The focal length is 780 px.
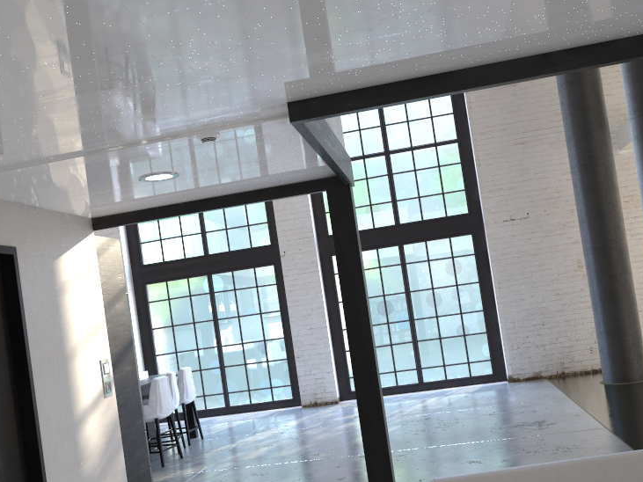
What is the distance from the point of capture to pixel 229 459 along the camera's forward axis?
8016mm

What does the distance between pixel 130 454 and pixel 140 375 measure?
3919 millimetres

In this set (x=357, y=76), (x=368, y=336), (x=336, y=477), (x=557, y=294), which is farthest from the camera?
(x=557, y=294)

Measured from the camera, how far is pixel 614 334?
9.59 meters

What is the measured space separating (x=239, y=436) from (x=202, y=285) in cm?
331

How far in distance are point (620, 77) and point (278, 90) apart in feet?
30.7

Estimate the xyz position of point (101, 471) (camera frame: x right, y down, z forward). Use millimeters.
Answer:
(-1428, 1498, 4952)

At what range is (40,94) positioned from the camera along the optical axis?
8.72 feet

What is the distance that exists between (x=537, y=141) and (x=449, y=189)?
4.62 feet

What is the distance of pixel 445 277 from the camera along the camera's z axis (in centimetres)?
1164

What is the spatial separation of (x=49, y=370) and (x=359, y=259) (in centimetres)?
202

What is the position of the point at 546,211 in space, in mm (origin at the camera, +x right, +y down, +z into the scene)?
(3185, -411, 11181)

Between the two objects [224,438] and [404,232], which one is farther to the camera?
[404,232]

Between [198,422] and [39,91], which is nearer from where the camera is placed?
[39,91]

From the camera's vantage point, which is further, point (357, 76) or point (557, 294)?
point (557, 294)

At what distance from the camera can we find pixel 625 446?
6.19m

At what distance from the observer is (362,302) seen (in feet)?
16.4

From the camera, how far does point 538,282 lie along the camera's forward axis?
1113 cm

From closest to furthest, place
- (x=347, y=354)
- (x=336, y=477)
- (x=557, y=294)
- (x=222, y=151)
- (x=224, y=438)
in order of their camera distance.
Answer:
(x=222, y=151) < (x=336, y=477) < (x=224, y=438) < (x=557, y=294) < (x=347, y=354)

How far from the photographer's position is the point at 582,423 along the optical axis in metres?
7.37

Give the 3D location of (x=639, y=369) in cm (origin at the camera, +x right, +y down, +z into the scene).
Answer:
(386, 157, 953)

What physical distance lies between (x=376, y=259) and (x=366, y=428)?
6943 mm

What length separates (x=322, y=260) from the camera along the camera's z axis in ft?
38.9
